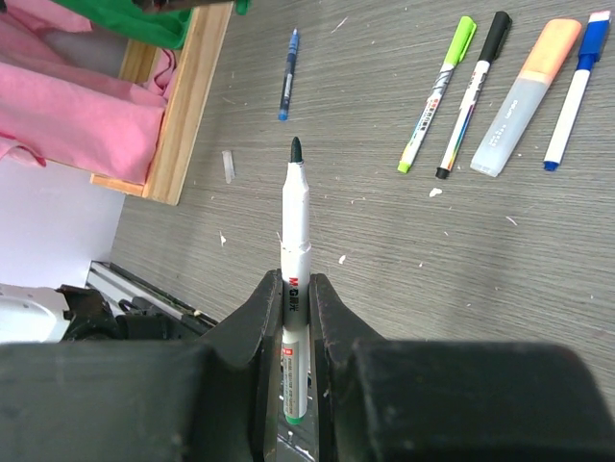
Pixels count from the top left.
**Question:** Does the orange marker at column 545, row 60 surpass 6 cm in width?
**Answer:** nope

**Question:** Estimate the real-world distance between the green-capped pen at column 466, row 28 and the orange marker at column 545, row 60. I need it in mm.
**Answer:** roughly 80 mm

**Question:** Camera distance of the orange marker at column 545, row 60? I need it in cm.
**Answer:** roughly 27 cm

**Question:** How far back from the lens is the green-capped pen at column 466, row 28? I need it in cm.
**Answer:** roughly 32 cm

